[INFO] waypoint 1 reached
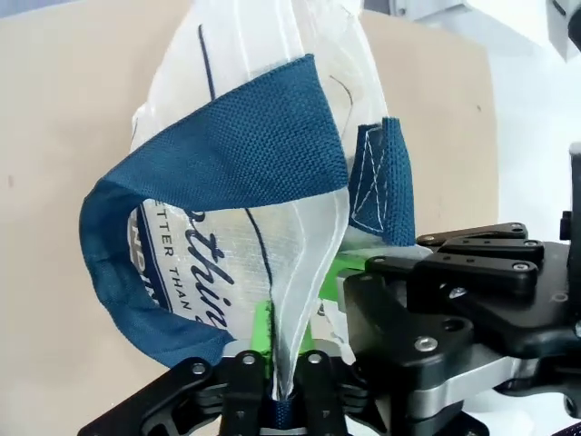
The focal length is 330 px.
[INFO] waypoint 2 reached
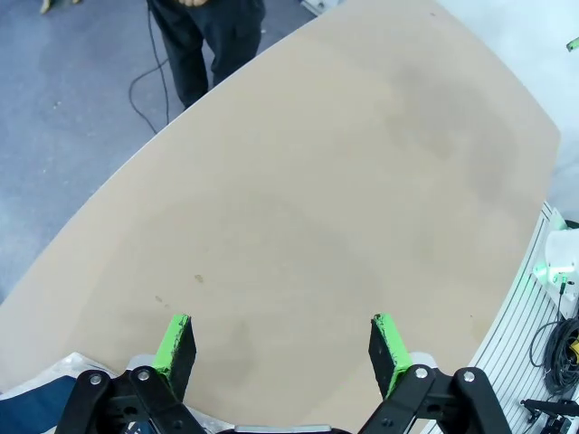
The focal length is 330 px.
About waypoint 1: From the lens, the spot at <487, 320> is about 2.8 inches away.
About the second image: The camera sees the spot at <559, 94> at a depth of 28.7 inches.
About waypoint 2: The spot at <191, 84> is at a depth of 45.5 inches.
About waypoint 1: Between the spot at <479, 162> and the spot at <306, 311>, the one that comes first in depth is the spot at <306, 311>.
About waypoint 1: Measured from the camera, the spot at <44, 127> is 10.3 inches away.
